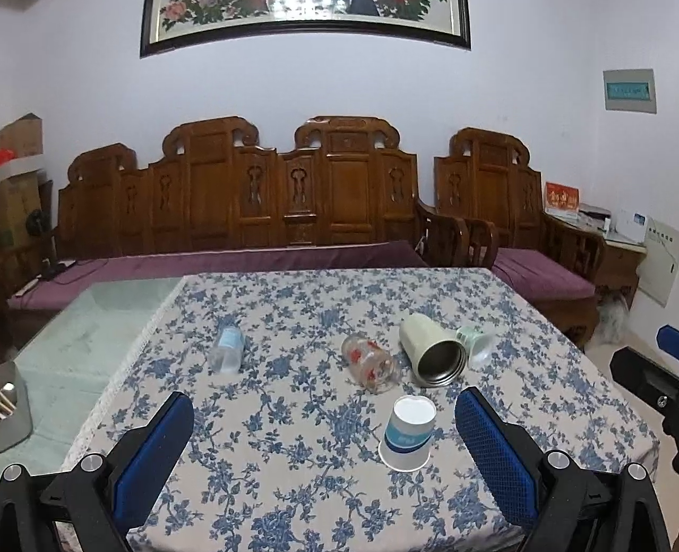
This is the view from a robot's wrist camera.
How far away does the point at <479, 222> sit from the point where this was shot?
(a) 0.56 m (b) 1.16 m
(b) 1.16 m
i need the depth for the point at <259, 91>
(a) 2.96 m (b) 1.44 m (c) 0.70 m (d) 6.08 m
(b) 1.44 m
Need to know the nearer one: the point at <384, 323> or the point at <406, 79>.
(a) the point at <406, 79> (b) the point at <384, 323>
(b) the point at <384, 323>
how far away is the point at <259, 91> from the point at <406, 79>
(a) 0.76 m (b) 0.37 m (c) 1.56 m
(a) 0.76 m
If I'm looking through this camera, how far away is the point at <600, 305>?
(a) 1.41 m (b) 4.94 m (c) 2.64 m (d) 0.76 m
(a) 1.41 m
